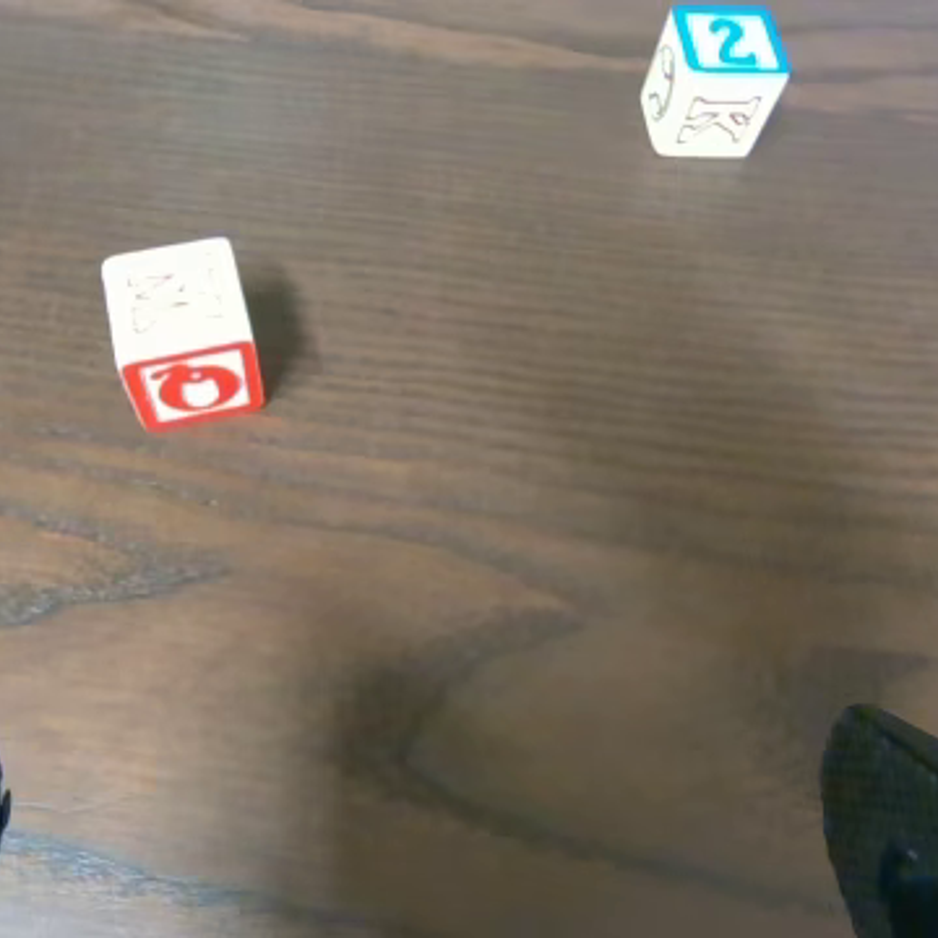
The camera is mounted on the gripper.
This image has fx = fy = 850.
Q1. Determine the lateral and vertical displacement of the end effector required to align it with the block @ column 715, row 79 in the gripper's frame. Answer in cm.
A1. 8.6 cm right, then 7.2 cm up

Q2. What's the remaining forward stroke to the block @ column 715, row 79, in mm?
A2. 184 mm

